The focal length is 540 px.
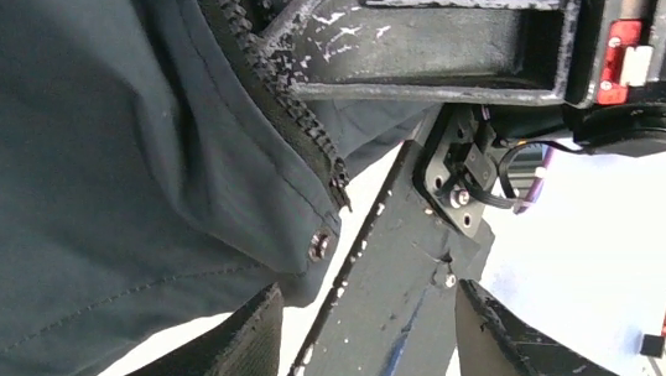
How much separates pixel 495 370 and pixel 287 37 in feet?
0.312

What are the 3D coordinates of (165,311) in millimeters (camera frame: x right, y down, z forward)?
(-62, 46, 200)

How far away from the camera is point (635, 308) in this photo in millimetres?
633

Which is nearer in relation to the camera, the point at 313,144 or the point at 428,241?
the point at 313,144

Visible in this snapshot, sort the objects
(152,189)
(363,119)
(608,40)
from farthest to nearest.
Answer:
(363,119)
(152,189)
(608,40)

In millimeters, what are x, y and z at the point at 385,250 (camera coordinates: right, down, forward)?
(30, 36, 304)

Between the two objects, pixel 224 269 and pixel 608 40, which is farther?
pixel 224 269

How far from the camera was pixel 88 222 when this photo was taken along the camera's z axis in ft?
0.603

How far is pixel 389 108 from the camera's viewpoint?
0.878 feet

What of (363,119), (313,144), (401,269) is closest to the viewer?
(313,144)

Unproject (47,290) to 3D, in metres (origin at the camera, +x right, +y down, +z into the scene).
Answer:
(-0.092, 0.033, 0.177)

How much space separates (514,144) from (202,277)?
24.4 cm

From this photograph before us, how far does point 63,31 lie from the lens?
0.160 m

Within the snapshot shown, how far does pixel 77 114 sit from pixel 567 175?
428 millimetres

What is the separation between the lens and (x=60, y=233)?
179mm

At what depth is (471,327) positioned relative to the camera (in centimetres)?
11.3

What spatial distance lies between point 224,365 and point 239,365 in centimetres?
1.0

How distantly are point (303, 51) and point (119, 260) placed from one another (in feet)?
0.338

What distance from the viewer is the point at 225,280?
0.687ft

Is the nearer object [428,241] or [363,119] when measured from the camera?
[363,119]

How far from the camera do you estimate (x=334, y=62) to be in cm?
14.4

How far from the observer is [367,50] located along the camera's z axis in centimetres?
14.3

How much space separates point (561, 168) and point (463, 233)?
0.592 ft
